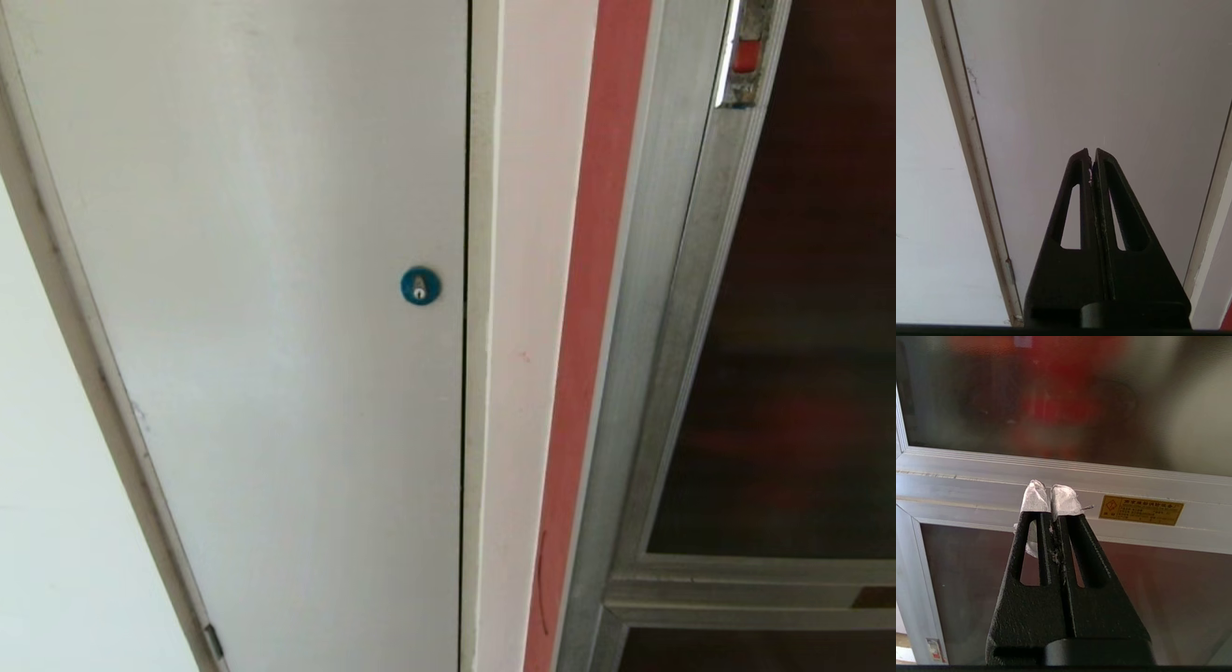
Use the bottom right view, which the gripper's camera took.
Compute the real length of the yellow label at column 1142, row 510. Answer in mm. It's about 92 millimeters long.
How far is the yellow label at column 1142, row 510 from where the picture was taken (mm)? 353 millimeters.
